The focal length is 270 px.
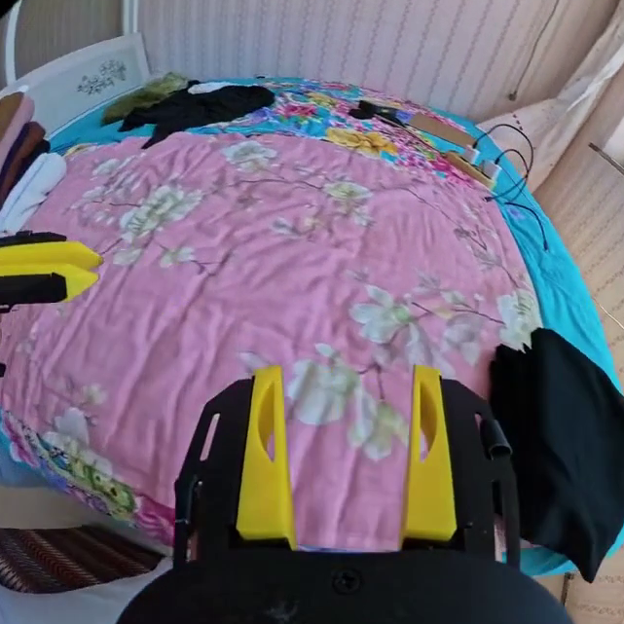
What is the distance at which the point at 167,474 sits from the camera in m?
0.201

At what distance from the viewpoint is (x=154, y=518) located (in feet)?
0.583

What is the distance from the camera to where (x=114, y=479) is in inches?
7.52

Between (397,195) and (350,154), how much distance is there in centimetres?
20.2

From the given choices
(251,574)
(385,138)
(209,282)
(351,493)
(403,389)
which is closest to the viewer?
(251,574)

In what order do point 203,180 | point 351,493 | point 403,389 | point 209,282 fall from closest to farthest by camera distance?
point 351,493 → point 403,389 → point 209,282 → point 203,180

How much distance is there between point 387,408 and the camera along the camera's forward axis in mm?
251

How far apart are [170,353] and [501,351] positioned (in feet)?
1.304

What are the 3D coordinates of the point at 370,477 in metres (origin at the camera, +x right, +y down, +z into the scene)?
(0.051, 0.148, 0.212)

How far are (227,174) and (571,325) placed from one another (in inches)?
27.68

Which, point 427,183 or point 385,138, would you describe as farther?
point 385,138

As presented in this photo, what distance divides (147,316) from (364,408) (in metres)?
0.267

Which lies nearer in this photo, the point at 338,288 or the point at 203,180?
the point at 338,288

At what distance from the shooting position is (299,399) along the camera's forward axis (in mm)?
255

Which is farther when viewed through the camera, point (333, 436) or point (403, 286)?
point (403, 286)

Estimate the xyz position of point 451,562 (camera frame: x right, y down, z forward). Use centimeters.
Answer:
(2.7, 4.9, 3.4)

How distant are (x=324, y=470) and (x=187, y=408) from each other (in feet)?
0.471

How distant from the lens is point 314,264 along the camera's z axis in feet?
1.196

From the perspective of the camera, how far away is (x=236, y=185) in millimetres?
470

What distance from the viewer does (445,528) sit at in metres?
0.045

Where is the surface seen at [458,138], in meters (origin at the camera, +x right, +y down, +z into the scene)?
(0.541, -0.715, 0.886)

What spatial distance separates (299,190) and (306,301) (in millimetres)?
245

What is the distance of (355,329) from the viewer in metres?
0.307
